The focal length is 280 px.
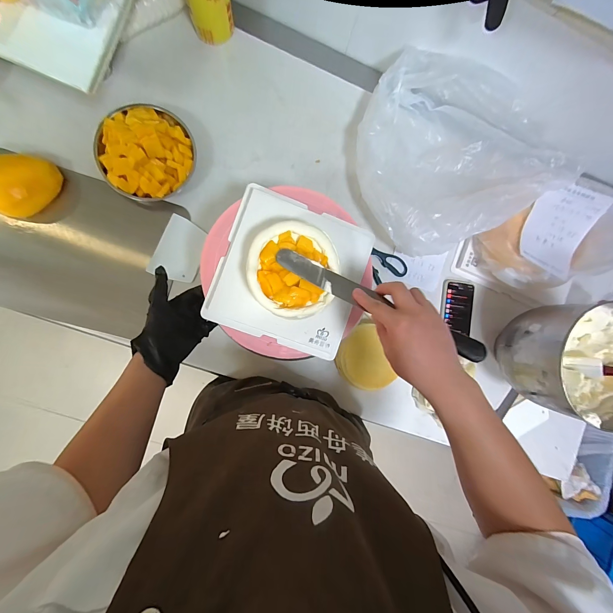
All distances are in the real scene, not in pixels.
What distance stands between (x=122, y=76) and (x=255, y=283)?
1.879ft

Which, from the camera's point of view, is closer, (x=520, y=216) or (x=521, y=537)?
(x=521, y=537)

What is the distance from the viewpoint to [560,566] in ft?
0.841

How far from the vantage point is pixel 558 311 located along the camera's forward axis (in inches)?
21.63

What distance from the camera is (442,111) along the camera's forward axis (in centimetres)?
63.2

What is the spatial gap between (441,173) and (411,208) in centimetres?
16.9

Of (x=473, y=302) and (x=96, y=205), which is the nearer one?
(x=96, y=205)

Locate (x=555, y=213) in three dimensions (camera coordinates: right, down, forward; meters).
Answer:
(0.544, -0.202, 0.606)

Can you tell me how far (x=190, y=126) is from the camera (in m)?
0.592

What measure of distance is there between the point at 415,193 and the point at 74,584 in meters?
0.670

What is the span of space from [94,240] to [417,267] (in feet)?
2.369

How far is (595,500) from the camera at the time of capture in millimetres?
1054

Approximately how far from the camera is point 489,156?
1.970ft

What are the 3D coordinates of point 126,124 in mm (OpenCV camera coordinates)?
(-338, -342, 521)

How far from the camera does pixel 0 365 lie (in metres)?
1.402

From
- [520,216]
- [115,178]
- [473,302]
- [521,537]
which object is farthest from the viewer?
[473,302]

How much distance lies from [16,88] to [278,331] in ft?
2.323

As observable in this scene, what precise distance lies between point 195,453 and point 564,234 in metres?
0.807

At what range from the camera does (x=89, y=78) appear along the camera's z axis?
0.424 metres

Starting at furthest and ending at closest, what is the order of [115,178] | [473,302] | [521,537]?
[473,302] → [115,178] → [521,537]

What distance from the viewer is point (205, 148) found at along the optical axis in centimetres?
59.2

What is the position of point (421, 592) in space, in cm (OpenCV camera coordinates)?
(8.6, 21.3, 20.6)
